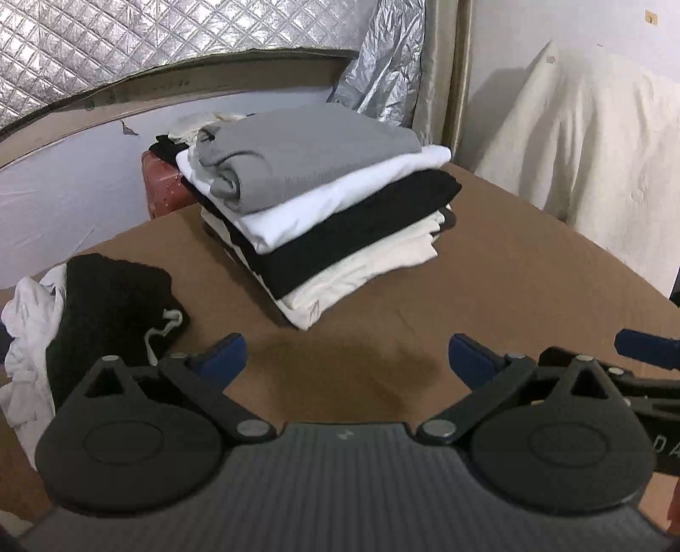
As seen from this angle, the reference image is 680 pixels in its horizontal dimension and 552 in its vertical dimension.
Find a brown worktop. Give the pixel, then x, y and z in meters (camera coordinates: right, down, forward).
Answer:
(488, 271), at (0.267, 0.005, 0.541)

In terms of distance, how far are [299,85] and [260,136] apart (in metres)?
0.82

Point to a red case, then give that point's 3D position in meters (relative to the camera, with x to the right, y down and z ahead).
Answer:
(163, 187), at (-0.406, -0.185, 0.616)

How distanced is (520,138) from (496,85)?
49.2 cm

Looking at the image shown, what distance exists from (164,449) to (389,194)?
400 millimetres

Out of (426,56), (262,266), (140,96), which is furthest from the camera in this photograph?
(426,56)

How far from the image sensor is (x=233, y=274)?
48.6 cm

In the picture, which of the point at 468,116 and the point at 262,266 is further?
the point at 468,116

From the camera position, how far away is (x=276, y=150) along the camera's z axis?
31.3 cm

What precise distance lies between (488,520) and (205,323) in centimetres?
43.1

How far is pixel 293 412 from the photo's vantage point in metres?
0.33

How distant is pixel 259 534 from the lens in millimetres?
35

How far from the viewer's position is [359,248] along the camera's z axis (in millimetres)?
400

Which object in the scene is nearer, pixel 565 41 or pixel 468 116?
pixel 565 41

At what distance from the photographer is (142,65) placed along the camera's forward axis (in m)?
0.56

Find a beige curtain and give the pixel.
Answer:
[450, 76]

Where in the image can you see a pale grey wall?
(55, 199)

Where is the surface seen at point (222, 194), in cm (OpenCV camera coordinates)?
(-12.3, -7.6, 30.0)

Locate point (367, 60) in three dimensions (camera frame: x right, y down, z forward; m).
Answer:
(0.091, -0.801, 1.021)

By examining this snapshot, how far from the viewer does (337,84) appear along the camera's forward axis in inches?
41.06

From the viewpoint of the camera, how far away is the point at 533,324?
1.473 ft
